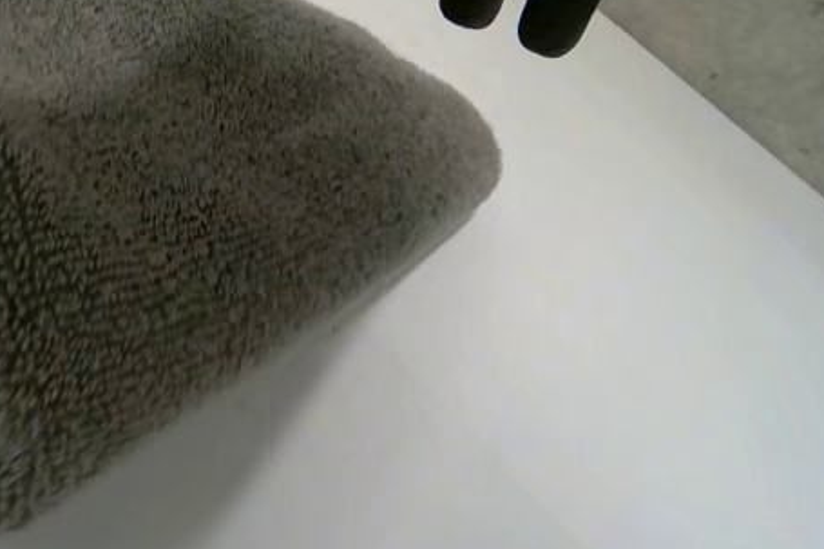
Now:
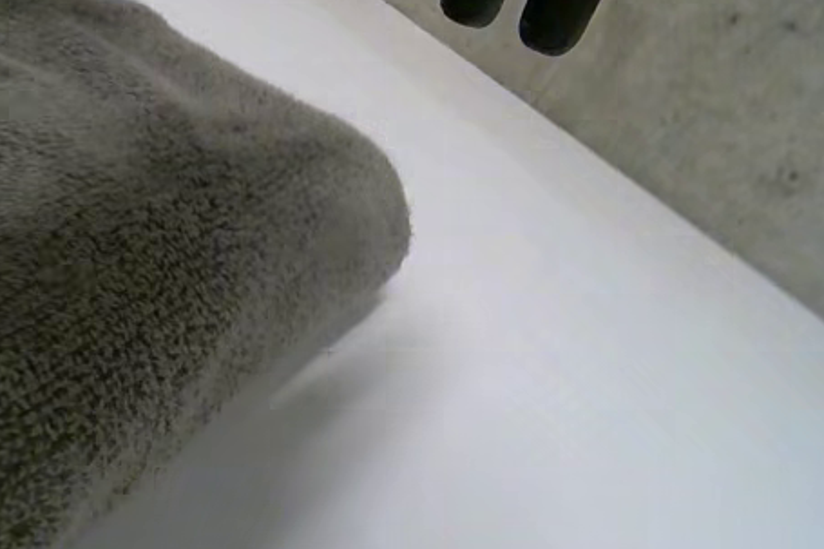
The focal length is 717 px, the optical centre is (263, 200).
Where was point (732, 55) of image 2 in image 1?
out of view
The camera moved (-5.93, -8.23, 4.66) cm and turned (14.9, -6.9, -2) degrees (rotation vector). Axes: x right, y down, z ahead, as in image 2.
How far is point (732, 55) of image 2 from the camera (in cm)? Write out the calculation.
Match in image 1: out of view, so can't triangulate
Depth: about 58.1 cm
